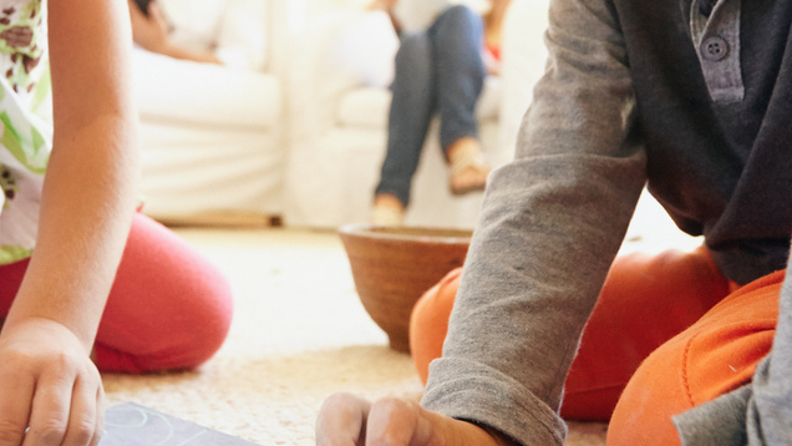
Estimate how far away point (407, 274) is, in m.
0.941
